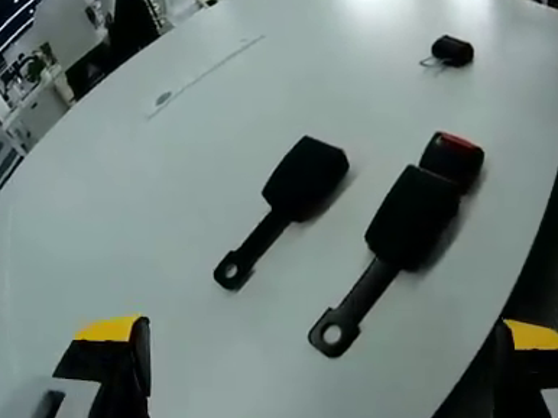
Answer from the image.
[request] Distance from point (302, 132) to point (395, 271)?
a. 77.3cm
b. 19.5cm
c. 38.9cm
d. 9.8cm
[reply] b. 19.5cm
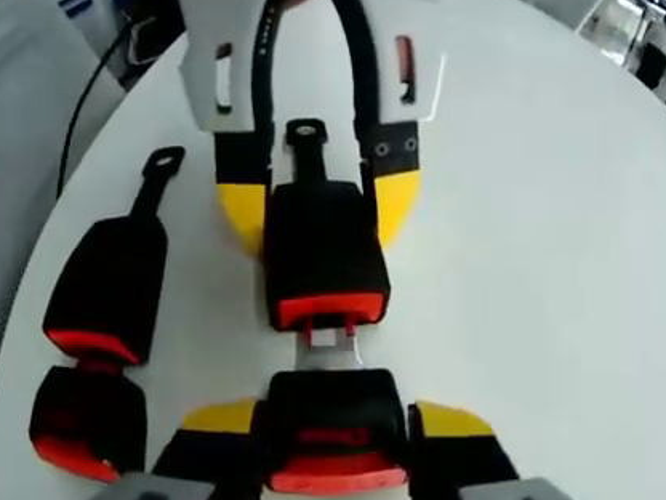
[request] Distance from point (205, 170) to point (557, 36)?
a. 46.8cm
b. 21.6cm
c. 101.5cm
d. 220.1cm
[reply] c. 101.5cm
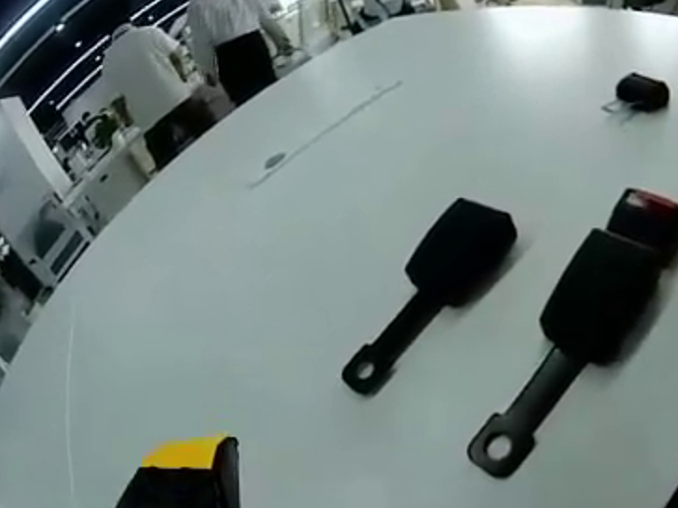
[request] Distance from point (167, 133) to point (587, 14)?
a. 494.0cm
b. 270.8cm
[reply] b. 270.8cm
